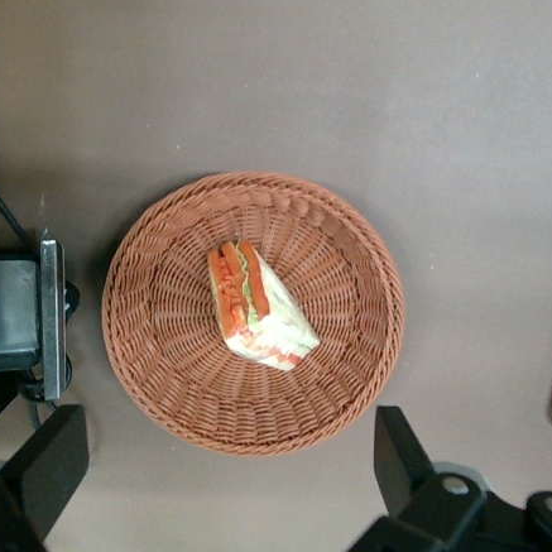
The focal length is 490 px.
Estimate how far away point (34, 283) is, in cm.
45.6
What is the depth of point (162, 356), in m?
0.524
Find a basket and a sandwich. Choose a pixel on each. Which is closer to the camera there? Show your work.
Basket: at (156, 326), depth ~ 51.9 cm
Sandwich: at (257, 306), depth ~ 40.6 cm
Depths: 40.6 < 51.9
Closer to the camera: sandwich
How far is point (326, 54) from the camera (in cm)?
46.8
